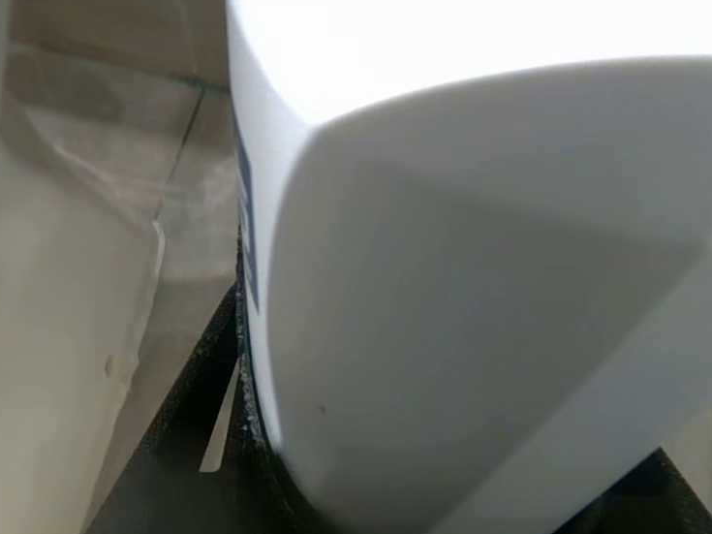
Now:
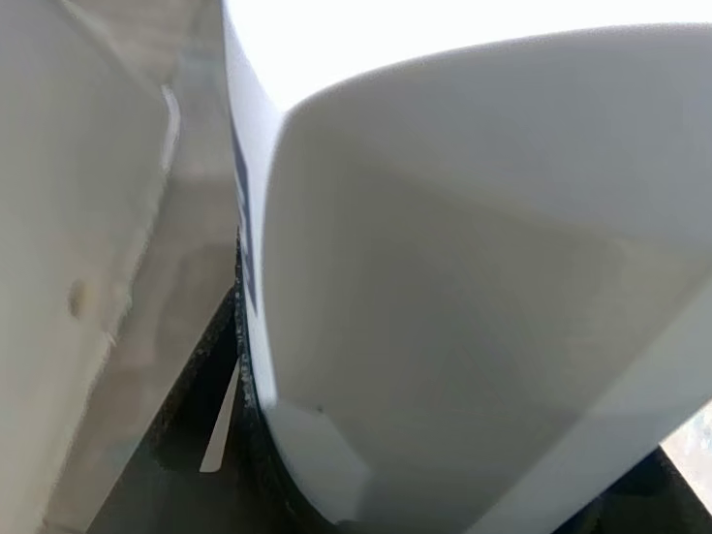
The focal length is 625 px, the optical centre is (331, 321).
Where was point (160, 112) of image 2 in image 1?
[150, 237]
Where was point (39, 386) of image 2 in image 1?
[90, 418]
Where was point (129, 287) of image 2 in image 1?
[137, 354]
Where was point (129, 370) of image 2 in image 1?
[139, 406]
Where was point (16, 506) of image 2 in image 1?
[79, 489]
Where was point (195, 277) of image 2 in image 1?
[178, 345]
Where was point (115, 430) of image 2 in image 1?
[133, 444]
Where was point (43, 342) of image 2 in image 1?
[92, 392]
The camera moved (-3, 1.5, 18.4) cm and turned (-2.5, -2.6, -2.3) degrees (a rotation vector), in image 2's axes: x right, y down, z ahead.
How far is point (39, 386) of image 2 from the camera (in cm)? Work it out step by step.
In image 1: (90, 418)
Lens distortion: small
Without the rotation = (90, 418) rotated by (2.5, 2.6, 2.3) degrees = (120, 380)
Disparity in x = 120 − 39 = 81 px
Pixels from centre = 120 − 331 = -211 px
Depth = (focal length × move right − pixels from centre × move ahead) ÷ disparity = (625 × (-3) − (-211) × 18.4) ÷ 81 = (-1875 − (-3882.4)) ÷ 81 = 2007.4 ÷ 81 = 24.8 cm
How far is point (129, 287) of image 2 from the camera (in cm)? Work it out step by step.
In image 1: (137, 354)
Lens distortion: small
Without the rotation = (137, 354) rotated by (2.5, 2.6, 2.3) degrees = (167, 319)
Disparity in x = 167 − 129 = 38 px
Pixels from centre = 167 − 331 = -164 px
Depth = (focal length × move right − pixels from centre × move ahead) ÷ disparity = (625 × (-3) − (-164) × 18.4) ÷ 38 = (-1875 − (-3017.6)) ÷ 38 = 1142.6 ÷ 38 = 30.1 cm
